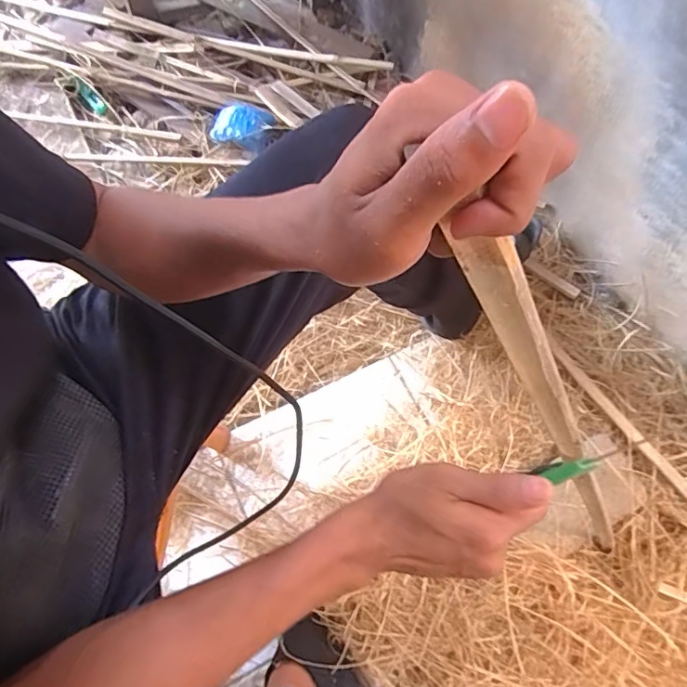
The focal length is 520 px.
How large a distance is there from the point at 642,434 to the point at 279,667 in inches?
24.46

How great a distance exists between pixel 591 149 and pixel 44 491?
2.695 feet

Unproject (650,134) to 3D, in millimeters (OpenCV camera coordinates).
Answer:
(409, -279, 695)

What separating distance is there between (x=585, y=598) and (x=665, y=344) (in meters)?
0.408

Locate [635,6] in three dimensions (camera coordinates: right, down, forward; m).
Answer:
(0.356, -0.412, 0.636)

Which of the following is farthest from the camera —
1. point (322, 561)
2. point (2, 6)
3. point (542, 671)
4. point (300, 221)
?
point (2, 6)

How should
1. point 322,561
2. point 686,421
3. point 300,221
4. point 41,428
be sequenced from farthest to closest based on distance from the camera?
point 686,421 > point 41,428 > point 322,561 > point 300,221

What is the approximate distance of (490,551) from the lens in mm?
302

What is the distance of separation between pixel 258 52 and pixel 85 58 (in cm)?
34.5

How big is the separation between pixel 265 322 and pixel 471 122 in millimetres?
350

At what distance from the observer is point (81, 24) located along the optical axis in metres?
1.113

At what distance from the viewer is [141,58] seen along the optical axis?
1.080 m

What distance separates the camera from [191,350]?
1.485 ft

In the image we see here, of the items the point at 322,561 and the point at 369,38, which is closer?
the point at 322,561

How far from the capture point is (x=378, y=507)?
0.321m

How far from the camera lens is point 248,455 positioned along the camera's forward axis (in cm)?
78.0

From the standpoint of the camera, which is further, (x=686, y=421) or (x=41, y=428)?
(x=686, y=421)

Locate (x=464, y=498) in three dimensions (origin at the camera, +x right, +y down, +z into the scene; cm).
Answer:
(7.1, 9.1, 30.7)

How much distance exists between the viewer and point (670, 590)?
661 mm

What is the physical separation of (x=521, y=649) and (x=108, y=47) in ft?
4.181

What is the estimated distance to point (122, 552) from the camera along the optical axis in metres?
0.400

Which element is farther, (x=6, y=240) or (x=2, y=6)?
(x=2, y=6)

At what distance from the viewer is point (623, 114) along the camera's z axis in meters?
0.717
